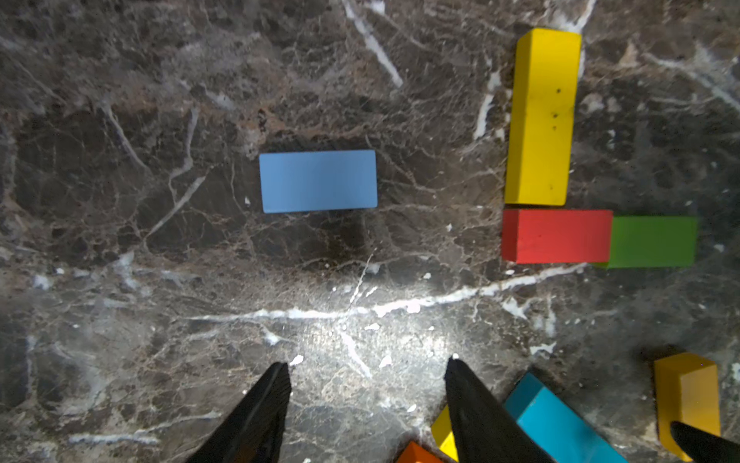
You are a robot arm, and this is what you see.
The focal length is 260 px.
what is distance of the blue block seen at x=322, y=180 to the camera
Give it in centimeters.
about 14 centimeters
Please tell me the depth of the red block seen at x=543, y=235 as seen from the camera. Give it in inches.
about 6 inches
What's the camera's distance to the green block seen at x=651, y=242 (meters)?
about 0.16 meters
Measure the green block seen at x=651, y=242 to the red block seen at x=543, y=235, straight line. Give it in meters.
about 0.07 meters
